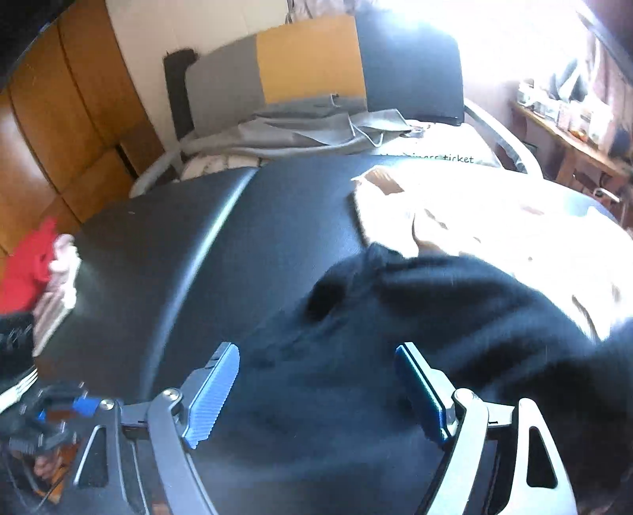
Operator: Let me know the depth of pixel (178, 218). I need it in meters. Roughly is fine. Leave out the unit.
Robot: 0.34
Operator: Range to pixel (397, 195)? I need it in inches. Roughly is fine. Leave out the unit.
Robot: 10
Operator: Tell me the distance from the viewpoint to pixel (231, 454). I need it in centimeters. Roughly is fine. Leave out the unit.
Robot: 14
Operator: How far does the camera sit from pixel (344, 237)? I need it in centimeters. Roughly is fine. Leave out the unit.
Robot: 25
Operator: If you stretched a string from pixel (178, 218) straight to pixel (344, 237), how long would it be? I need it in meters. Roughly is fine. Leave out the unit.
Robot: 0.27
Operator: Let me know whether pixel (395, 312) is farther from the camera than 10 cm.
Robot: Yes.
